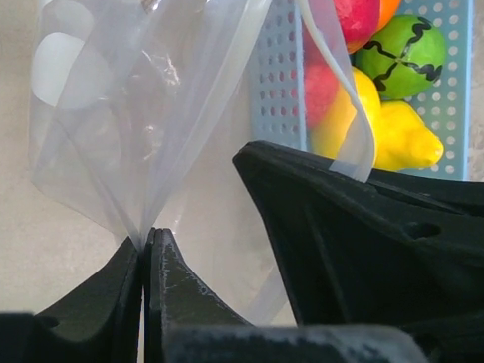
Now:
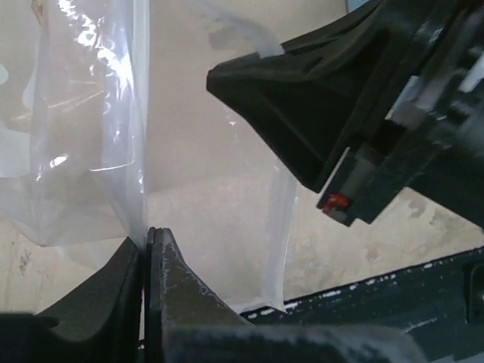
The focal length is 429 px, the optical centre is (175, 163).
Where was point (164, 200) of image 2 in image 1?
[71, 281]
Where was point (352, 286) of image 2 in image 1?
out of view
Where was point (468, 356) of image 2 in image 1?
out of view
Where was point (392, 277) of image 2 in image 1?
hidden
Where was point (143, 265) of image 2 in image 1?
on the gripper
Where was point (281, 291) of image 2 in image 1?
out of view
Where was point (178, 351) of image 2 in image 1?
on the gripper
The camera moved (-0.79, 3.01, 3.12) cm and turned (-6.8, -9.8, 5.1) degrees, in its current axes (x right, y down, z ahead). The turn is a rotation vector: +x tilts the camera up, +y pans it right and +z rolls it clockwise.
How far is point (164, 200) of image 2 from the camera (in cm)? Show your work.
Same point in image 1: (71, 281)
Lens distortion: small
Corrected for the turn = (71, 281) rotated by (6.8, 9.8, -5.1) degrees = (156, 231)
Parallax in y = 231 - 200 = 31 px
Pixels from centre = 231 - 163 = 68 px
Depth = (focal length * move down - pixels from centre * move ahead) / parallax = (429 * 3.01 - 68 * 3.12) / 31 = (1291.29 - 212.16) / 31 = 1079.13 / 31 = 34.8 cm
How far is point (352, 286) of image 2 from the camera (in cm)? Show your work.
Same point in image 1: out of view, so can't triangulate
Depth: about 41.3 cm
